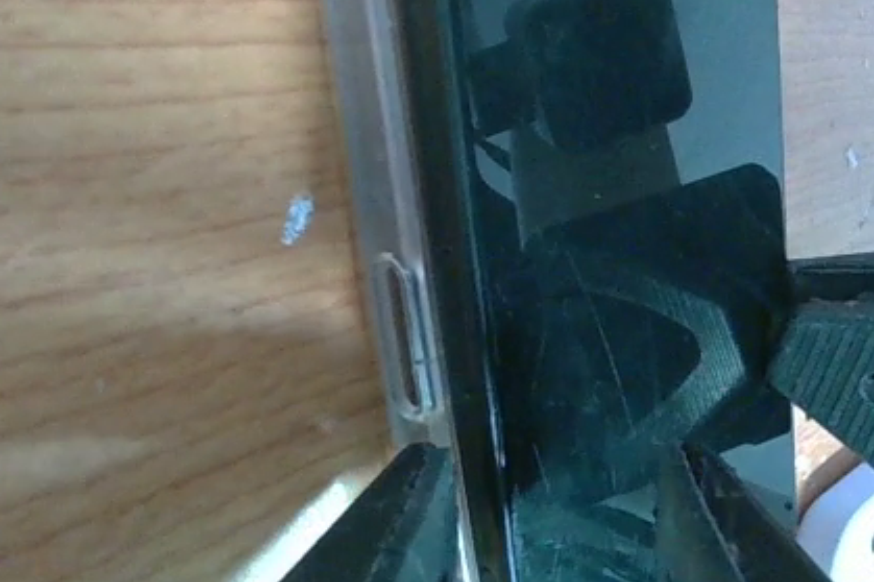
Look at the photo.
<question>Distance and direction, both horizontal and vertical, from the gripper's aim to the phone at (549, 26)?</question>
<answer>Left 0.0 inches, up 1.9 inches.</answer>
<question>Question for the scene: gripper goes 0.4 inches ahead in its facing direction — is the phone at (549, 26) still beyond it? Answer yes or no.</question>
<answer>Yes.</answer>
